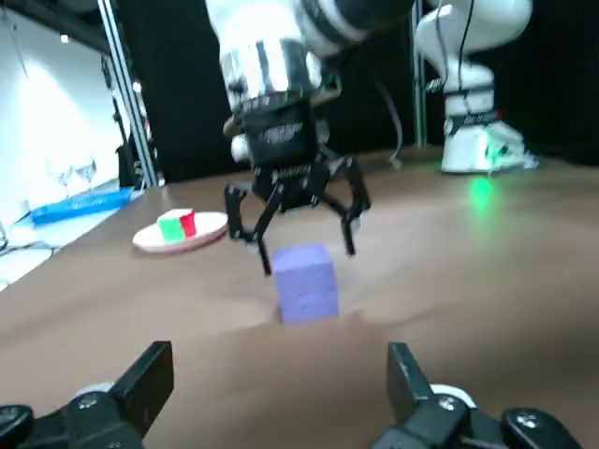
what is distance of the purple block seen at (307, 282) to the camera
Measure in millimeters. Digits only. 361
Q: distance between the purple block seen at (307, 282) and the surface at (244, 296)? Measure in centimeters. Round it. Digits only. 12
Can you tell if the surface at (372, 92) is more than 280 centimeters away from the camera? No.
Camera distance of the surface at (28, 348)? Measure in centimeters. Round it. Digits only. 40
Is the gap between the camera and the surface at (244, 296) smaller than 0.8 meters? Yes.
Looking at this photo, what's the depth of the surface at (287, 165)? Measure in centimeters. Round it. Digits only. 36
